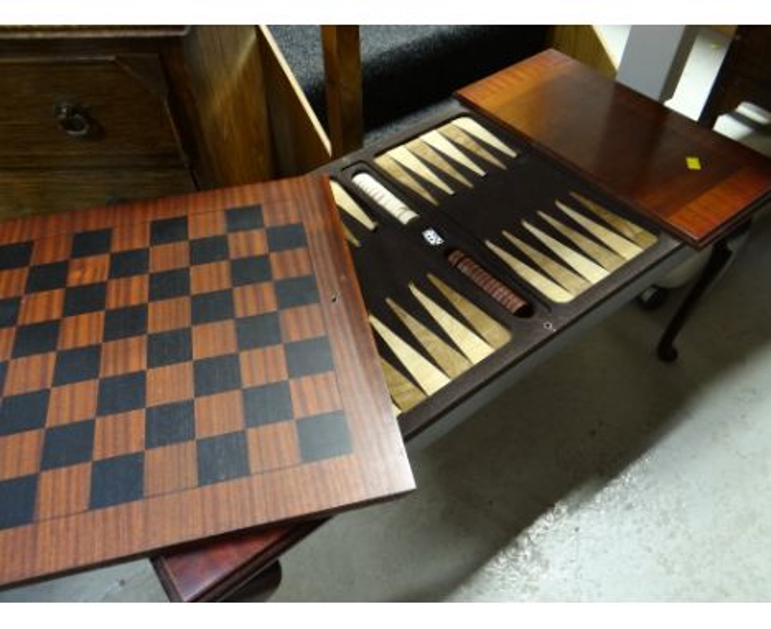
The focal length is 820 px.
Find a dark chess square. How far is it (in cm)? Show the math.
Location: (117, 481)
Endpoints: (89, 506), (144, 461)
Apparent size = sqrt((144 - 89)**2 + (506 - 461)**2) = 71 px
True size ~ 5.4 cm
Distance = focal length * true size / apparent size = 820 * 5.4 / 71 = 62.4 cm
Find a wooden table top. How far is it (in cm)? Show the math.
Location: (603, 160)
Endpoints: (173, 595), (668, 111)
Apparent size = sqrt((668 - 173)**2 + (595 - 111)**2) = 692 px
True size ~ 77.2 cm
Distance = focal length * true size / apparent size = 820 * 77.2 / 692 = 91.5 cm
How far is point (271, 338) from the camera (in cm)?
70.3
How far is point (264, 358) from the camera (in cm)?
69.2
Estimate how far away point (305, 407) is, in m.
0.666
